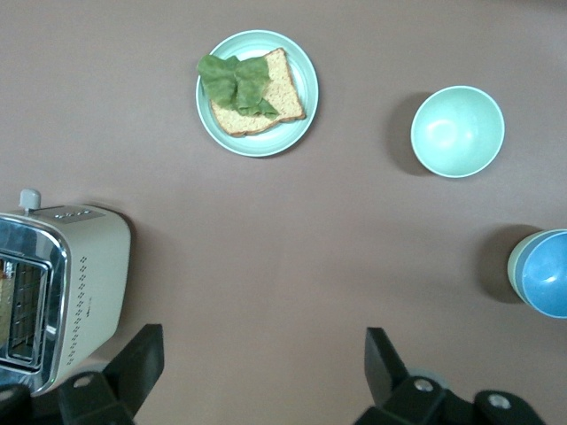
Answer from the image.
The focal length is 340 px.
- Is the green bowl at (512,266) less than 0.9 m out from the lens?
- Yes
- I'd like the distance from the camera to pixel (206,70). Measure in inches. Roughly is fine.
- Approximately 21 in
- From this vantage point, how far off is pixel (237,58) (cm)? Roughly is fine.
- Approximately 56 cm
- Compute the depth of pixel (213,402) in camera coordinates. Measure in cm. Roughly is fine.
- Approximately 65 cm
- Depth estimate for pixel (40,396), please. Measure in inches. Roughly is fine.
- Approximately 4 in
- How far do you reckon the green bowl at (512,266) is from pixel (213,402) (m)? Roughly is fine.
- Approximately 0.58 m
